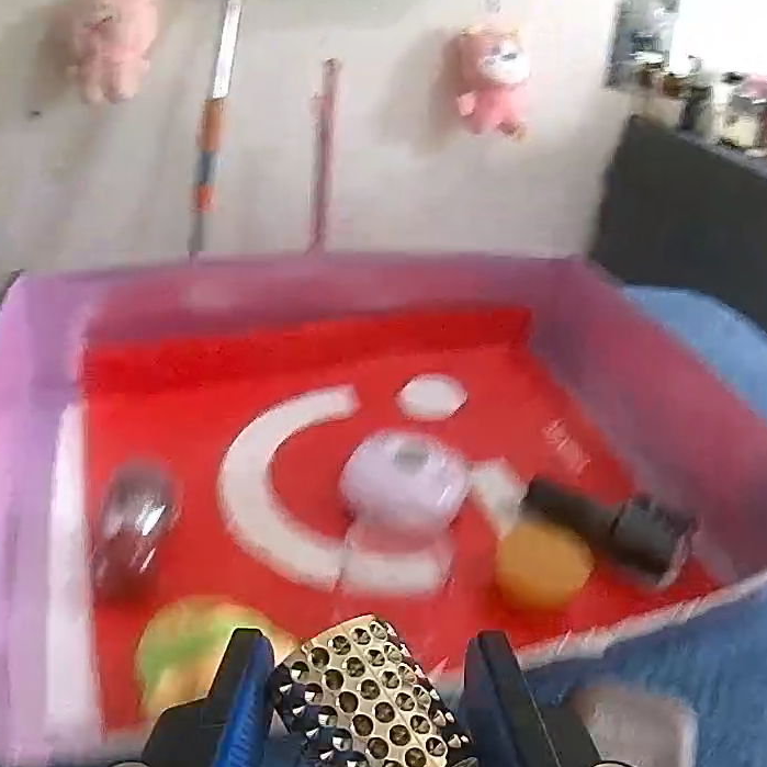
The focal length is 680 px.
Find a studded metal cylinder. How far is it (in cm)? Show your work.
Location: (368, 715)
Endpoints: (305, 756), (428, 680)
Apparent size = √((428 − 305)² + (756 − 680)²) = 145 px
Real size ≈ 2.4 cm
Distance from the camera = focal length × real size ÷ apparent size = 680 × 2.4 ÷ 145 = 11.3 cm
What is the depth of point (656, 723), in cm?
19.8
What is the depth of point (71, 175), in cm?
111.4
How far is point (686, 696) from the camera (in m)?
0.226
